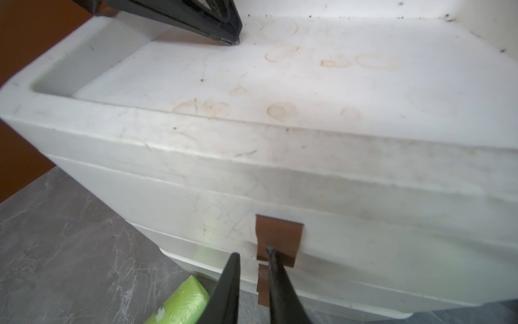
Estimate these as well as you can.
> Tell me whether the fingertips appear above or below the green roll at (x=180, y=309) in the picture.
above
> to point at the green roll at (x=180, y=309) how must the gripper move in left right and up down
0.079 m to the left, 0.136 m down
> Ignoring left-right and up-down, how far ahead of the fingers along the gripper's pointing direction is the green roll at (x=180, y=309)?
0.044 m
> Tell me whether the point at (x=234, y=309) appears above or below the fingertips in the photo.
below
